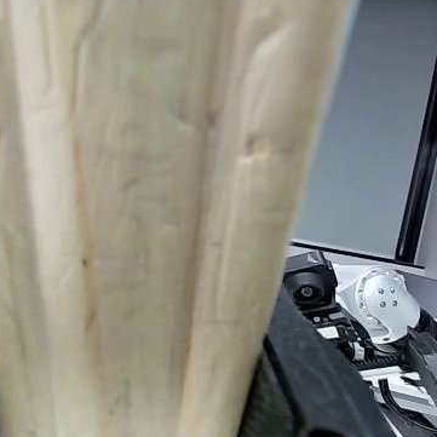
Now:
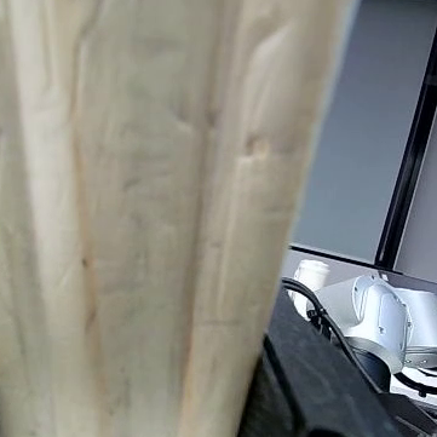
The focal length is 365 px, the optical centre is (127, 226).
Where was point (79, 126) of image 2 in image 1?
moved
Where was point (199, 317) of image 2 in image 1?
moved
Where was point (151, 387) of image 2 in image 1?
moved
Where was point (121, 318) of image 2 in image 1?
moved
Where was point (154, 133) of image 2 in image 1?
moved
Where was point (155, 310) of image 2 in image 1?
moved
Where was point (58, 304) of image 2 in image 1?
moved
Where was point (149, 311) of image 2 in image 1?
moved
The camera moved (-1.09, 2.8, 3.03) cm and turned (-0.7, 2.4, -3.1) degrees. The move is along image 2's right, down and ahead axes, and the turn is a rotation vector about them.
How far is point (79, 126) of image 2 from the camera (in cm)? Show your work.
Match in image 1: it moved, so can't triangulate
Depth by eye ≈ 4.3 cm
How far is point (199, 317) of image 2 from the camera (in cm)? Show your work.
Match in image 1: it moved, so can't triangulate
Depth by eye ≈ 5.6 cm
